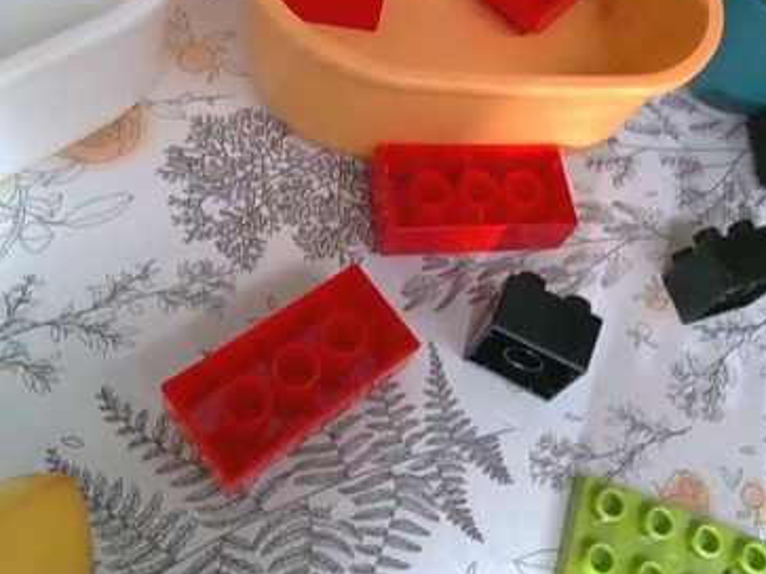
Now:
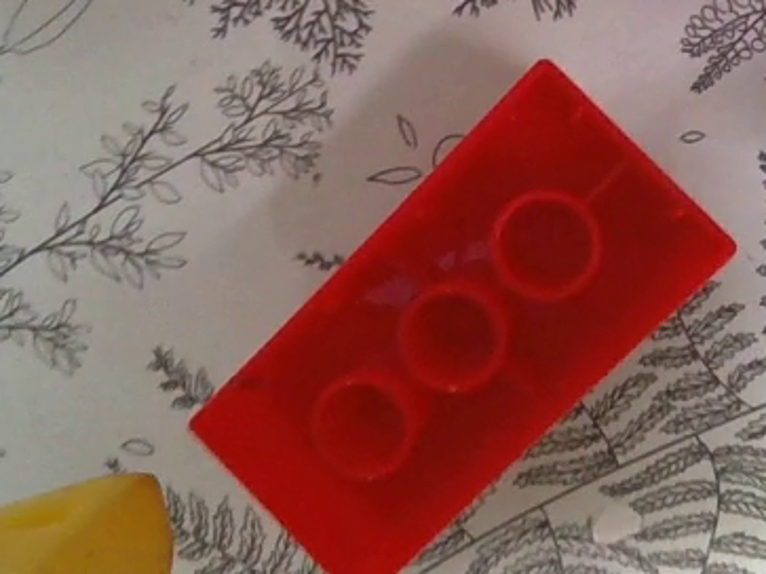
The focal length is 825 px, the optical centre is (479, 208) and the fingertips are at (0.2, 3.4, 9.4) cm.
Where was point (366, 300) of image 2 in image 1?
[258, 345]
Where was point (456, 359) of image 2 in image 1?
[297, 377]
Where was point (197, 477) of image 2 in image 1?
[106, 463]
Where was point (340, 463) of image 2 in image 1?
[233, 415]
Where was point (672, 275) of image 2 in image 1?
[394, 353]
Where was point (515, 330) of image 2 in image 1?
[324, 369]
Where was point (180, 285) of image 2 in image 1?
[129, 356]
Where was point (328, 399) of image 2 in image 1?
[233, 385]
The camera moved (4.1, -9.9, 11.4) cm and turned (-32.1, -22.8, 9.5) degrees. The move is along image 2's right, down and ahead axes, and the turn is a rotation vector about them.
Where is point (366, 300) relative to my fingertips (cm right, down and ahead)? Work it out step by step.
Match in image 1: (258, 345)
Lens distortion: small
Corrected for the turn = (258, 345) rotated by (32.1, 22.8, -9.5) degrees = (582, -130)
Shift in y = -130 - 300 = -430 px
Pixels from centre = -130 - 208 = -338 px
Depth = (focal length · move down - pixels from centre · move ahead) / shift = (825 · (-9.9) - (-338) · 11.4) / (-430) = (-8167.5 - (-3853.2)) / (-430) = -4314.3 / (-430) = 10.0 cm
Right of the camera = (x - centre x) · depth / focal length = (366 - 479) · 10.0 / 825 = -1.4 cm
Down from the camera = (y - centre y) · depth / focal length = (300 - 208) · 10.0 / 825 = 1.1 cm
Offset = (right, down, depth) - fingertips = (-1.4, 1.1, 10.0) - (0.2, 3.4, 9.4) = (-1.6, -2.3, 0.6) cm
Is that point where the fingertips would close? no
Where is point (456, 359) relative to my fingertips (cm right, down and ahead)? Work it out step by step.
Match in image 1: (297, 377)
Lens distortion: small
Corrected for the turn = (297, 377) rotated by (32.1, 22.8, -9.5) degrees = (627, -105)
Shift in y = -105 - 359 = -464 px
Pixels from centre = -105 - 208 = -313 px
Depth = (focal length · move down - pixels from centre · move ahead) / shift = (825 · (-9.9) - (-313) · 11.4) / (-464) = (-8167.5 - (-3568.2)) / (-464) = -4599.3 / (-464) = 9.9 cm
Right of the camera = (x - centre x) · depth / focal length = (456 - 479) · 9.9 / 825 = -0.3 cm
Down from the camera = (y - centre y) · depth / focal length = (359 - 208) · 9.9 / 825 = 1.8 cm
Offset = (right, down, depth) - fingertips = (-0.3, 1.8, 9.9) - (0.2, 3.4, 9.4) = (-0.5, -1.6, 0.5) cm
Is that point where the fingertips would close? maybe
